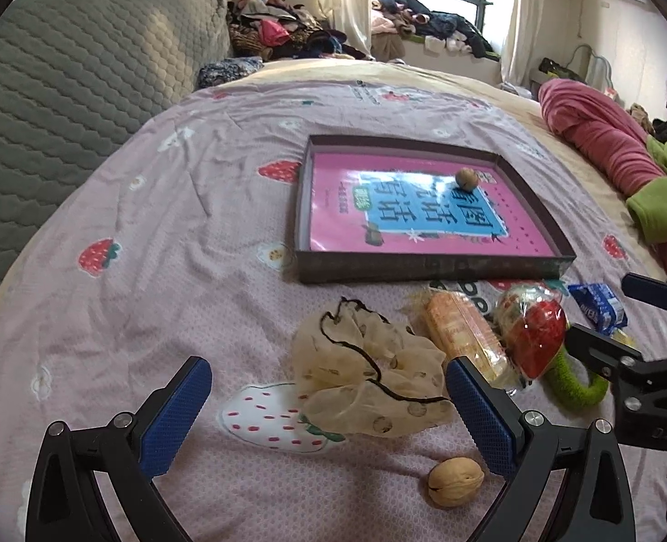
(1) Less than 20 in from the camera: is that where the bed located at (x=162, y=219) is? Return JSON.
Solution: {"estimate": true}
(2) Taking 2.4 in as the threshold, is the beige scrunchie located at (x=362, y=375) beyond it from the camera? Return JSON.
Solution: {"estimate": true}
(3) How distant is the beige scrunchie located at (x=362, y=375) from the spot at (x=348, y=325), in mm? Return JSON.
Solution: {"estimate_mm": 44}
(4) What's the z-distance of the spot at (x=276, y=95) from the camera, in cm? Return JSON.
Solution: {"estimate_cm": 56.5}
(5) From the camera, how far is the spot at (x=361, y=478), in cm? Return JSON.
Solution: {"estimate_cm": 13.2}
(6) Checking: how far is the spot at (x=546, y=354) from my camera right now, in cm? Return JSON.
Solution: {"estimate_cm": 15.0}
